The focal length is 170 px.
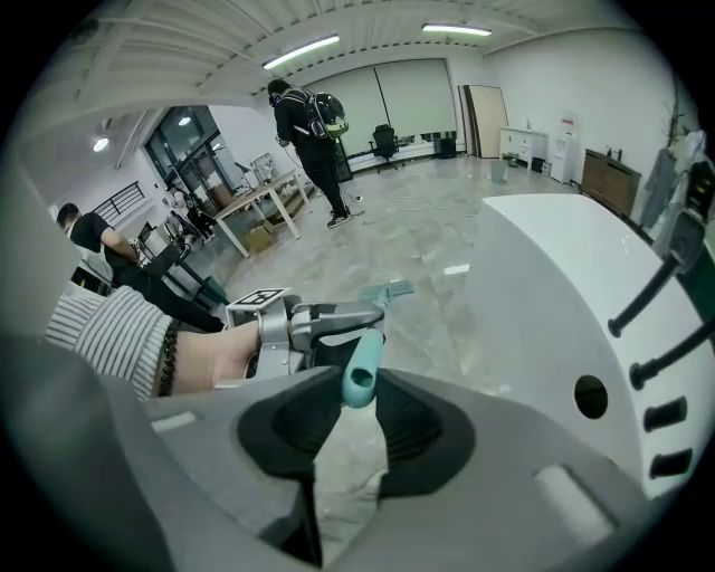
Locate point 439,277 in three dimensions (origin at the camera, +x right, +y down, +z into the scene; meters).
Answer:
(0.530, -0.053, 1.048)

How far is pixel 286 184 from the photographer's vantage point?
376.4cm

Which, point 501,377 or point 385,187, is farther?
point 385,187

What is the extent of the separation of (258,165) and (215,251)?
2717 mm

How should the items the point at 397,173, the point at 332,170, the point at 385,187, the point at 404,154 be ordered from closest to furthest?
the point at 332,170
the point at 385,187
the point at 397,173
the point at 404,154

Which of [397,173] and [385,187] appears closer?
[385,187]

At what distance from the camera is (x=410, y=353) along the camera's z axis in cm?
78.9

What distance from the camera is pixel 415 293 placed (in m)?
1.03

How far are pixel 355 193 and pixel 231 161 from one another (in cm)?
436.1

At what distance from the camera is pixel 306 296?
4.243ft

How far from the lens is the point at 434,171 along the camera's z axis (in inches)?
104.74

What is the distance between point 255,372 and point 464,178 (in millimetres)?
3237

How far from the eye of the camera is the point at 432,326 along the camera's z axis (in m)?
0.85

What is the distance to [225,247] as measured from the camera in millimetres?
2698

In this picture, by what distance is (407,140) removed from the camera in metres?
3.40

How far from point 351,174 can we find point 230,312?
434.1 centimetres

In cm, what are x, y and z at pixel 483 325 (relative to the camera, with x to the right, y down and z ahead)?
(60.9, 19.7, 70.9)

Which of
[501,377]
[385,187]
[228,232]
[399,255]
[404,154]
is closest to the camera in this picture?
[501,377]

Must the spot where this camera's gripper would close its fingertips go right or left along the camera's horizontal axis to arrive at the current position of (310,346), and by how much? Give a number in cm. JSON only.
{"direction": "left", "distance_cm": 5.6}

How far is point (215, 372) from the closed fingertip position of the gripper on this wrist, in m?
0.14

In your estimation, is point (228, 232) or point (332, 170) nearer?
point (332, 170)

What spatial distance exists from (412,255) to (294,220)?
219.7cm

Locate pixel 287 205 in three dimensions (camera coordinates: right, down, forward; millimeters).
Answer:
(-1385, -1565, 2944)

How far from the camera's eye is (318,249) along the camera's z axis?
1.72 m

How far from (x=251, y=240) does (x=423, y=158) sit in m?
4.35

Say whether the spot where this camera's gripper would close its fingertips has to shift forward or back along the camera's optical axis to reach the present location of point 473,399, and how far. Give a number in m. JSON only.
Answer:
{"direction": "back", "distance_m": 0.047}

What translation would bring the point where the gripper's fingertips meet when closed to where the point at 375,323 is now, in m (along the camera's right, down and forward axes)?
(0.028, -0.005, 0.104)
